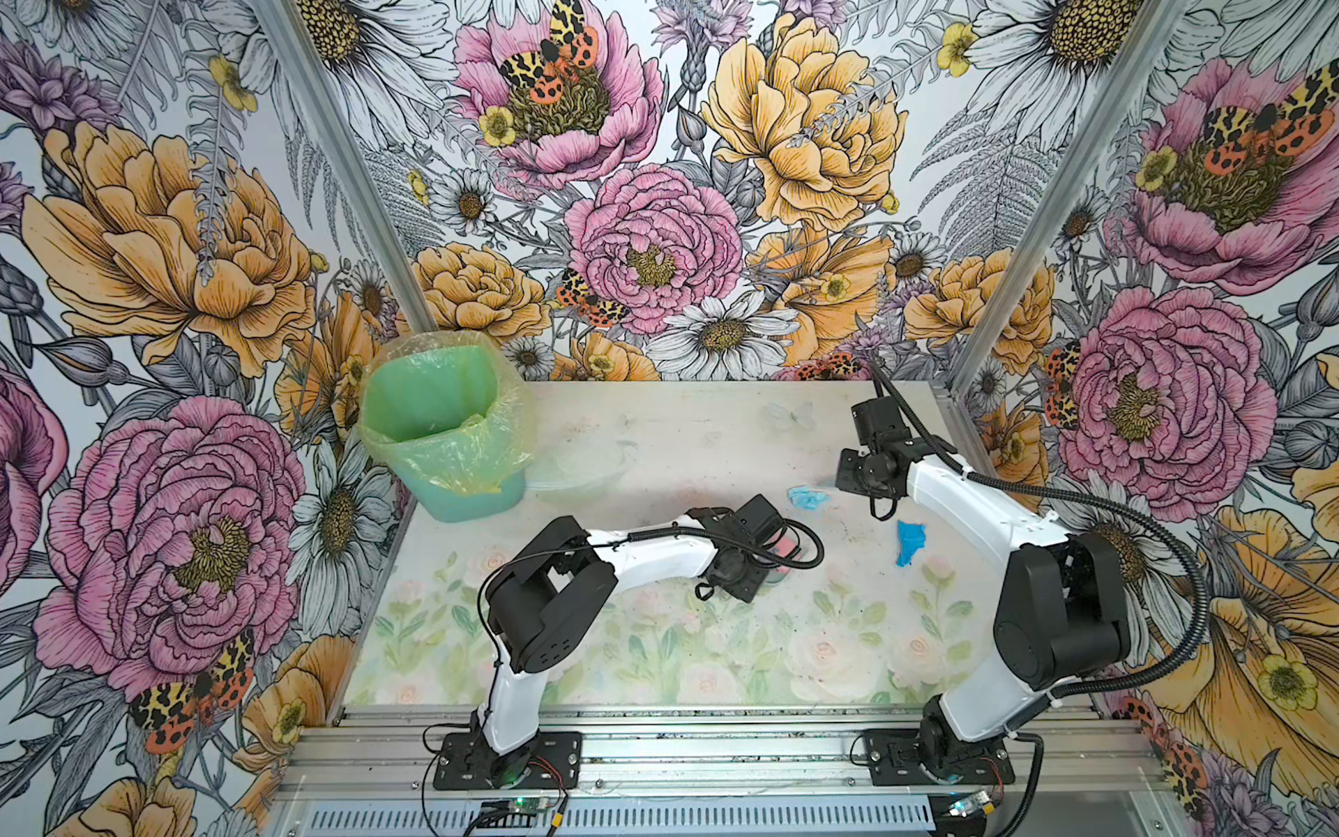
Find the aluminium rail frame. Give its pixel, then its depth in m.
(657, 770), 0.748 m
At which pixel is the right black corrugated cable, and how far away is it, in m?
(1137, 515), 0.473 m
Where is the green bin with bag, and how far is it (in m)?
(452, 413), 1.000 m
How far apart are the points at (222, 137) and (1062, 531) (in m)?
1.031
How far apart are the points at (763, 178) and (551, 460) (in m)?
0.669
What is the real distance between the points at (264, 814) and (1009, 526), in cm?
98.9
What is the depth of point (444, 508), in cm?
96.2
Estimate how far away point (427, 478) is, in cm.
80.2
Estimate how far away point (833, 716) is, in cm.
82.3
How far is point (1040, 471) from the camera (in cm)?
100.7
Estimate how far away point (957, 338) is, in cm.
119.4
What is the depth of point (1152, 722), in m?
0.774
